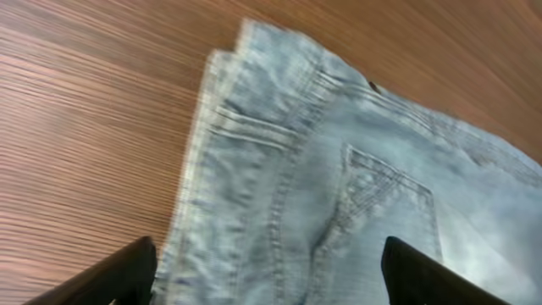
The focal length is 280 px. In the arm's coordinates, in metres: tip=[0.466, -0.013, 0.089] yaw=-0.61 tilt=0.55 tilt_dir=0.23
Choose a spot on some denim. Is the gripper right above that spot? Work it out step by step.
Denim: at (330, 168)
Where the gripper would land: (214, 194)
Error right in the picture ≈ 0.093 m
Error up in the picture ≈ 0.015 m
Picture right, in the arm's axes = (cos(yaw), sin(yaw)) = (cos(-0.61), sin(-0.61)) = (0.820, -0.573)
Picture up, in the arm's axes = (-sin(yaw), cos(yaw)) = (0.573, 0.820)
Move = error right × picture right + error up × picture up = 0.093 × (0.820, -0.573) + 0.015 × (0.573, 0.820) = (0.085, -0.041) m
Target = tip + move = (0.466, -0.013) + (0.085, -0.041) = (0.551, -0.054) m
Length of the move = √(0.085² + (-0.041)²) = 0.094 m
Lined up (within 0.02 m)? 0.094 ≥ 0.02, so no
